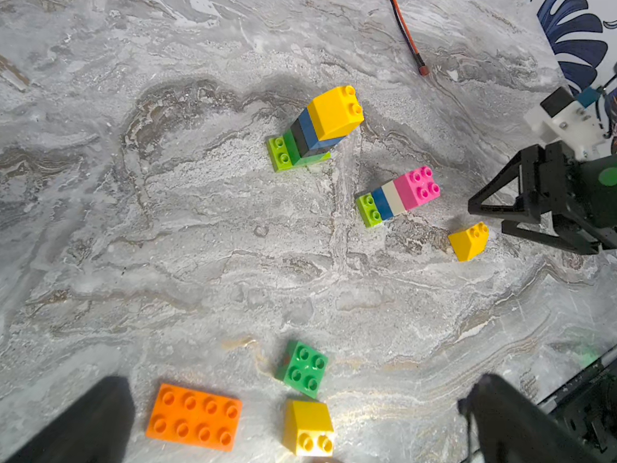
After mirroring the image left-to-right, on which side of the gripper, left or right, would the long orange plastic brick near 193,417 sit?
right
Suppose a caption reads 'the yellow brick near 335,109 appears on the right side of the long orange plastic brick near 193,417'. Is the caption in error?
no
